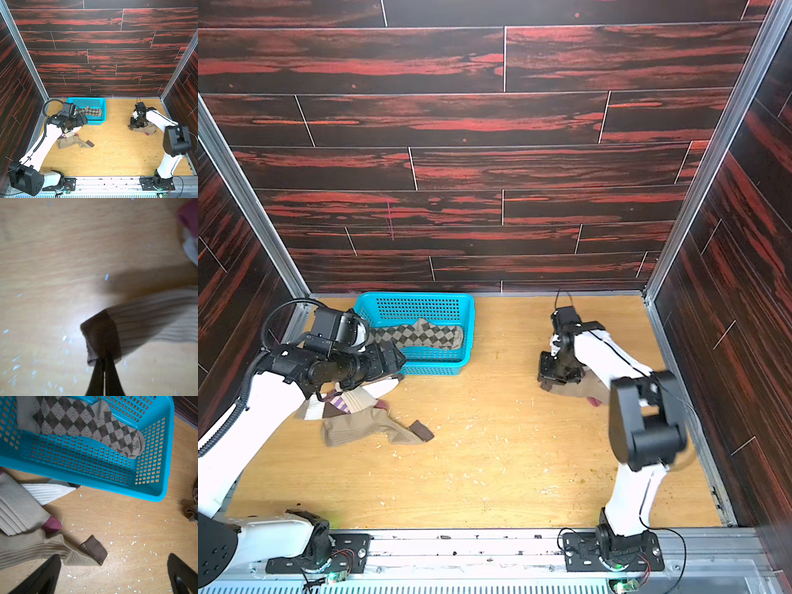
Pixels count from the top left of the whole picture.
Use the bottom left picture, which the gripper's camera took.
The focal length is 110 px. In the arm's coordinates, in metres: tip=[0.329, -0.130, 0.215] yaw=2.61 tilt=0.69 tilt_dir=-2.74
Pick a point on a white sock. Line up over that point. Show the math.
White sock: at (44, 491)
Spot straight below the gripper: (73, 522)
Error right in the image ≈ -0.064 m
Error up in the image ≈ 0.068 m
Image right, in the arm's axes = (cos(yaw), sin(yaw)) = (cos(2.61), sin(2.61)) = (-0.862, 0.507)
Image up, in the arm's axes = (-sin(yaw), cos(yaw)) = (-0.507, -0.862)
Move = error right × image right + error up × image up = -0.064 × (-0.862, 0.507) + 0.068 × (-0.507, -0.862) = (0.021, -0.091) m
Goal = tip + move = (0.329, -0.130) + (0.021, -0.091) = (0.350, -0.221) m
Length of the move = √(0.021² + (-0.091)²) = 0.093 m
Lined up already (within 0.02 m)? 0.093 ≥ 0.02, so no
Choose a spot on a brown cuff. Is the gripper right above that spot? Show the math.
Brown cuff: at (95, 550)
Spot straight below the gripper: (73, 522)
Error right in the image ≈ 0.056 m
Error up in the image ≈ -0.073 m
Image right, in the arm's axes = (cos(yaw), sin(yaw)) = (cos(2.61), sin(2.61)) = (-0.862, 0.507)
Image up, in the arm's axes = (-sin(yaw), cos(yaw)) = (-0.507, -0.862)
Move = error right × image right + error up × image up = 0.056 × (-0.862, 0.507) + (-0.073) × (-0.507, -0.862) = (-0.011, 0.091) m
Goal = tip + move = (0.329, -0.130) + (-0.011, 0.091) = (0.318, -0.039) m
Length of the move = √((-0.011)² + 0.091²) = 0.092 m
Lined up (within 0.02 m)? 0.092 ≥ 0.02, so no
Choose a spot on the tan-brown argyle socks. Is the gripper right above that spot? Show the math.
Tan-brown argyle socks: at (82, 425)
Spot straight below the gripper: (73, 522)
Error right in the image ≈ 0.016 m
Error up in the image ≈ 0.230 m
Image right, in the arm's axes = (cos(yaw), sin(yaw)) = (cos(2.61), sin(2.61)) = (-0.862, 0.507)
Image up, in the arm's axes = (-sin(yaw), cos(yaw)) = (-0.507, -0.862)
Move = error right × image right + error up × image up = 0.016 × (-0.862, 0.507) + 0.230 × (-0.507, -0.862) = (-0.130, -0.190) m
Goal = tip + move = (0.329, -0.130) + (-0.130, -0.190) = (0.199, -0.320) m
Length of the move = √((-0.130)² + (-0.190)²) = 0.230 m
Lined up (within 0.02 m)? 0.230 ≥ 0.02, so no
